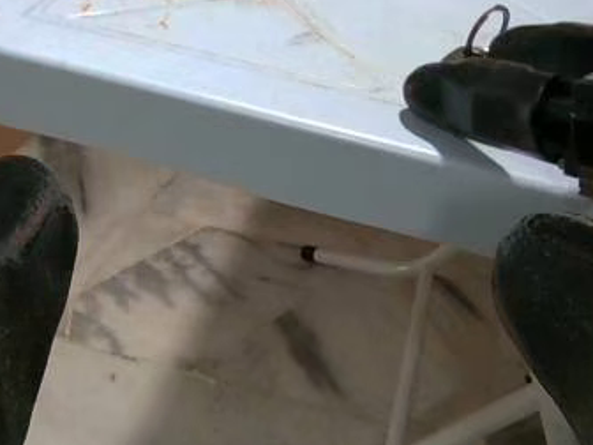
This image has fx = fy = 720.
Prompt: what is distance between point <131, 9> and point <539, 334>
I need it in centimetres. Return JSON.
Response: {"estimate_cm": 28.4}

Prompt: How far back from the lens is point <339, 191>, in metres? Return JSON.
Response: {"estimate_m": 0.292}

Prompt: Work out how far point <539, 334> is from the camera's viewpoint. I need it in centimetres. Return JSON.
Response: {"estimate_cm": 9.5}

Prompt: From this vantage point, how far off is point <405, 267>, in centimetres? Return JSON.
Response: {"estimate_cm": 115.1}

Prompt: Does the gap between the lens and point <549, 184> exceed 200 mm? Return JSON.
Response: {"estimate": true}

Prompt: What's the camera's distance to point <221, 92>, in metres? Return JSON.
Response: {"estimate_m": 0.287}

